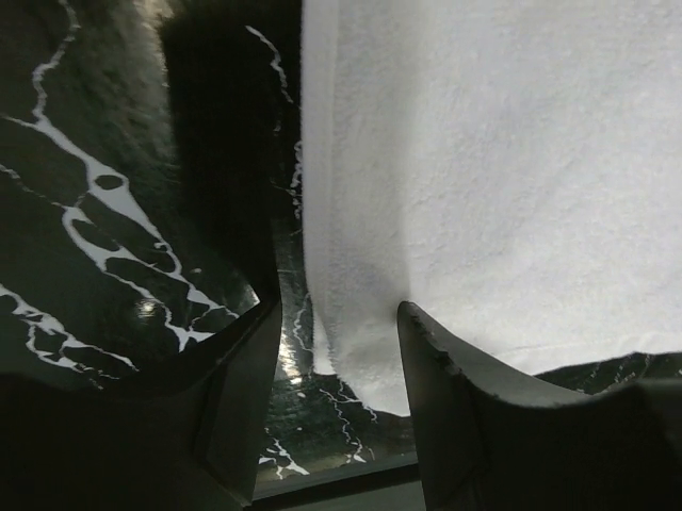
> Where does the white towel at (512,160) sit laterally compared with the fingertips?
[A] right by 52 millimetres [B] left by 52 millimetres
A
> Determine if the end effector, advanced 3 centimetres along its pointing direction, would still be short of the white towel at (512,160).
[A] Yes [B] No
B
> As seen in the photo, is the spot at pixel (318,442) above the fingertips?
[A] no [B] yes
A
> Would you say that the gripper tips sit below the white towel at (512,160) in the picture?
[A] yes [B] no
A
